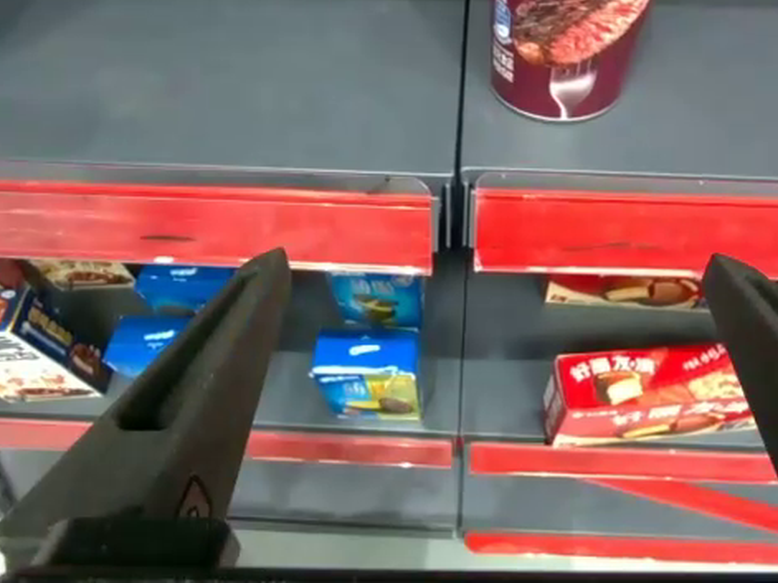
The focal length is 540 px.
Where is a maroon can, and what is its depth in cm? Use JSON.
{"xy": [565, 28], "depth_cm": 20.9}
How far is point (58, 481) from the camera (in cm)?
6.7
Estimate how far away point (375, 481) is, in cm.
82.1
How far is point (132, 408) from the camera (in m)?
0.08
